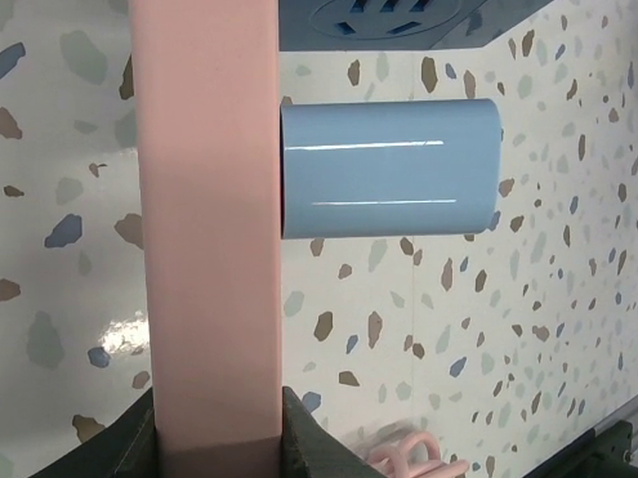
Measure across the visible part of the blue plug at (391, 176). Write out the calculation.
Real size ≈ 2.6 cm
Edge pixels: (390, 101), (393, 234)
Size in the image = √((393 - 390)² + (234 - 101)²) = 133 px
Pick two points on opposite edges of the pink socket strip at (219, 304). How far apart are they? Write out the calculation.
Real size ≈ 2.5 cm
Edge pixels: (148, 306), (280, 304)
Size in the image = √((280 - 148)² + (306 - 304)²) = 132 px
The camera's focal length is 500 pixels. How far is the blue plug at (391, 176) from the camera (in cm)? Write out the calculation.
Depth = focal length · real size / size in the image = 500 · 2.6 / 133 = 9.8 cm
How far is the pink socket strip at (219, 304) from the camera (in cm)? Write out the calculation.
Depth = focal length · real size / size in the image = 500 · 2.5 / 132 = 9.5 cm
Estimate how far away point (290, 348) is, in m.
0.251
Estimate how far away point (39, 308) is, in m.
0.179
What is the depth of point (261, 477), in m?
0.103
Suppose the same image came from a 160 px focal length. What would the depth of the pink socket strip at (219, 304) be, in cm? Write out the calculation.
Depth = focal length · real size / size in the image = 160 · 2.5 / 132 = 3.0 cm
